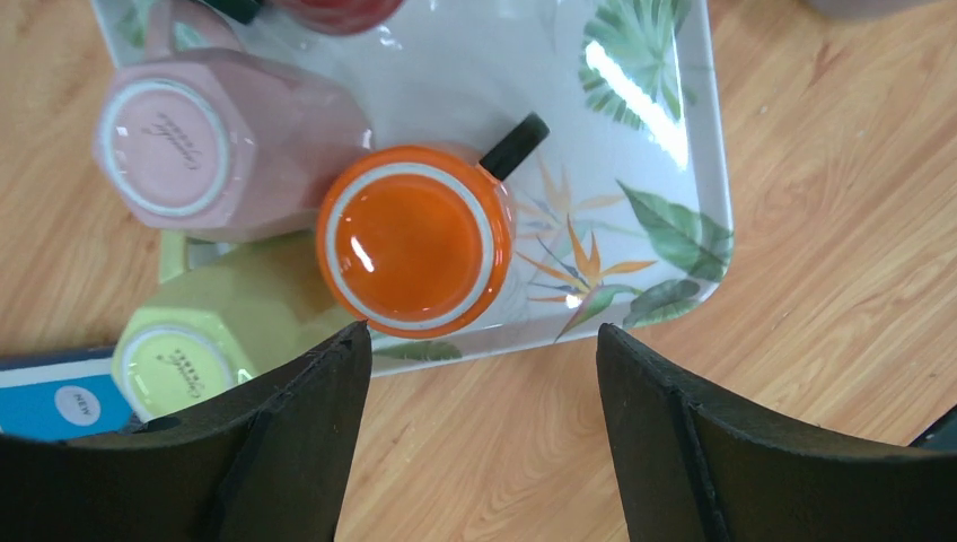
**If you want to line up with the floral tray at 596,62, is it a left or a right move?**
right

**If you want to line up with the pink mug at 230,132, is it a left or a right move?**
left

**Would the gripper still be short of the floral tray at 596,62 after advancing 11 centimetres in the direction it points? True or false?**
True.

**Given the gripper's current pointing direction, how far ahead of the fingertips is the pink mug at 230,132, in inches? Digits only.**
2.5

